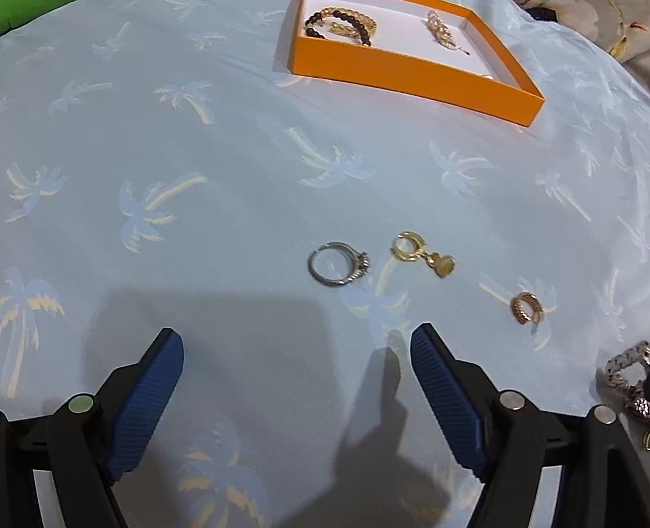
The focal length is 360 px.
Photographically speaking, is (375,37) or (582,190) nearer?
(582,190)

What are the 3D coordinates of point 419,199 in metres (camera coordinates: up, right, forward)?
(0.033, 0.049, 0.180)

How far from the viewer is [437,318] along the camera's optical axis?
144 millimetres

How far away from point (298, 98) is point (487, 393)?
0.197 meters

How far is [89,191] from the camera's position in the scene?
14.5 cm

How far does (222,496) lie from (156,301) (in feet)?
0.250

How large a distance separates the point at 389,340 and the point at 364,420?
3.3 centimetres

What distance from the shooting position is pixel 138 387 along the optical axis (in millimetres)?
79

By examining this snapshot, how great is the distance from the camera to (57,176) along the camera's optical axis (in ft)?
0.476

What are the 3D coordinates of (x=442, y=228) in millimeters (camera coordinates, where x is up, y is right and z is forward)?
(17, 59, 172)

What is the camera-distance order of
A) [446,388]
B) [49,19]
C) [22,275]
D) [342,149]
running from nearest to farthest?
[446,388]
[22,275]
[342,149]
[49,19]

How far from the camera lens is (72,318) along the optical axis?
113 millimetres

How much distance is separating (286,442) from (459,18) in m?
0.462

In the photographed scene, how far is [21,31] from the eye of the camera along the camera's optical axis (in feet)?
0.758

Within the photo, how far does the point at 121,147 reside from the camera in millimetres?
163

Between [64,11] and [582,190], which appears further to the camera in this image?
[64,11]

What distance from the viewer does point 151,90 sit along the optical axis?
19.3 cm

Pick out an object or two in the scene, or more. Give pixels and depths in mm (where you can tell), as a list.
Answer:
- silver ring [339,264]
- gold drop earring [422,252]: 160 mm
- black bead bracelet [340,25]
- orange tray [415,73]: 222 mm
- gold brooch [441,28]: 309 mm
- gold hoop earring [528,308]
